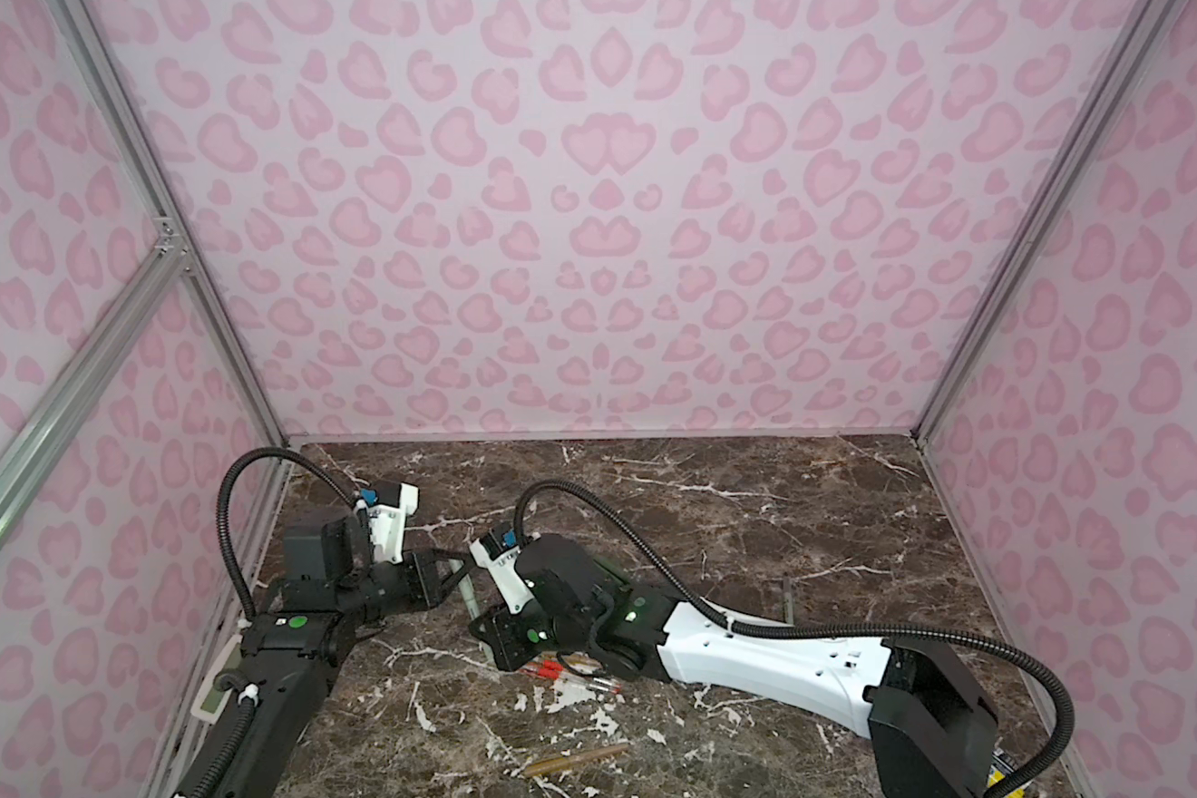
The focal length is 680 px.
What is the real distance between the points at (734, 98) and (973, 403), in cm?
65.6
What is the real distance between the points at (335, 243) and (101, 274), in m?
0.298
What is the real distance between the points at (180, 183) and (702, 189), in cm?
70.7
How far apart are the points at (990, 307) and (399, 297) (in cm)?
90.8
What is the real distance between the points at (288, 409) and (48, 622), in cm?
55.9
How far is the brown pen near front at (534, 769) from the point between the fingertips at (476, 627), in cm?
20.6
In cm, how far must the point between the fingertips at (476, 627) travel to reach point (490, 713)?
16.5
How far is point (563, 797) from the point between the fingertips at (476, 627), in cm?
24.0
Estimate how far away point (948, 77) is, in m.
0.828
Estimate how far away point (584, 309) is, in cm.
107.7
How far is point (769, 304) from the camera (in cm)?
106.5
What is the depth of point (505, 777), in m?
0.856
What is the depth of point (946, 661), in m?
0.491
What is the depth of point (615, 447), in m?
1.219
